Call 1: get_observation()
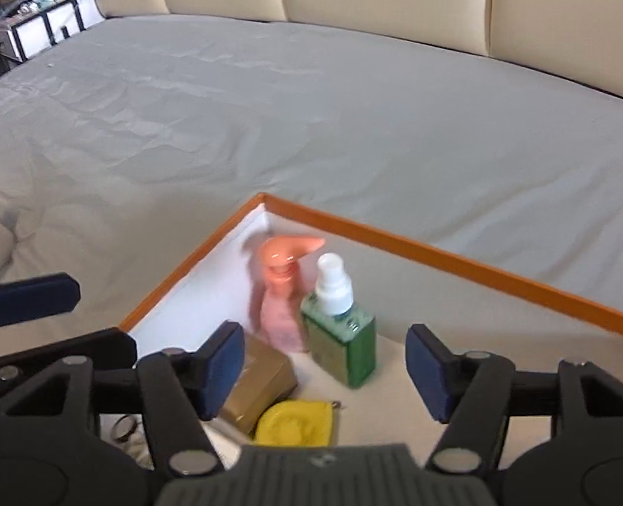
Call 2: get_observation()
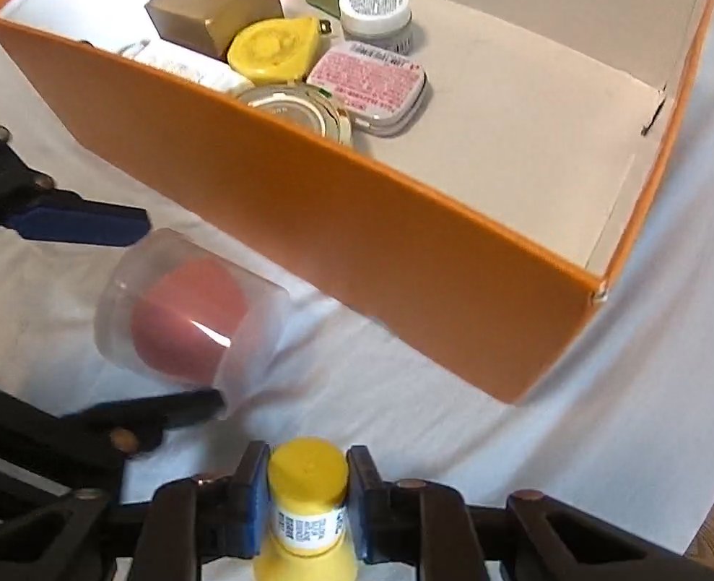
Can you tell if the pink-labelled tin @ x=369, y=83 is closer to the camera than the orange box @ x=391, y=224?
No.
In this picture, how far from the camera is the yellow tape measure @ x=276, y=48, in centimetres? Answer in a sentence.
Seen from the camera, the yellow tape measure @ x=276, y=48 lies at a depth of 27.1 cm.
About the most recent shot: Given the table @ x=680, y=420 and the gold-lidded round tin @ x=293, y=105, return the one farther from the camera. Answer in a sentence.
Comparing how far the table @ x=680, y=420 and the gold-lidded round tin @ x=293, y=105 are from the camera, the farther is the gold-lidded round tin.
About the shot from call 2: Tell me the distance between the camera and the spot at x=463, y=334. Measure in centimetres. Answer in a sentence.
The spot at x=463, y=334 appears at a camera distance of 16.9 cm.
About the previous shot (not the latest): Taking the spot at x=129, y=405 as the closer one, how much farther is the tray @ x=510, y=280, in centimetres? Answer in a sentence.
The additional distance from the camera to the tray @ x=510, y=280, beyond the spot at x=129, y=405, is 14.4 cm.
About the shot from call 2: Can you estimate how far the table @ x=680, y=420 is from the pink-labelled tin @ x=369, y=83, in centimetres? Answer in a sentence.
Going straight from the pink-labelled tin @ x=369, y=83 to the table @ x=680, y=420 covers 20.9 cm.
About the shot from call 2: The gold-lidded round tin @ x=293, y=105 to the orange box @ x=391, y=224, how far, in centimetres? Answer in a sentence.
A string stretched from the gold-lidded round tin @ x=293, y=105 to the orange box @ x=391, y=224 would measure 14.0 cm.
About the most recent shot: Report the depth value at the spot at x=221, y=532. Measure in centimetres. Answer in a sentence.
The range from the camera to the spot at x=221, y=532 is 9.0 cm.
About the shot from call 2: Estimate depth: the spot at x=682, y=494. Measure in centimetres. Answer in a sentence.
The spot at x=682, y=494 sits 18.6 cm from the camera.
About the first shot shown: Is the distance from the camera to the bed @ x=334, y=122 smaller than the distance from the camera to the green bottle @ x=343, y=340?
No.
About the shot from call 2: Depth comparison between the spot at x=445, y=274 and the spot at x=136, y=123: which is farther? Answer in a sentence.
Comparing the spot at x=445, y=274 with the spot at x=136, y=123, the object at greater depth is the spot at x=136, y=123.
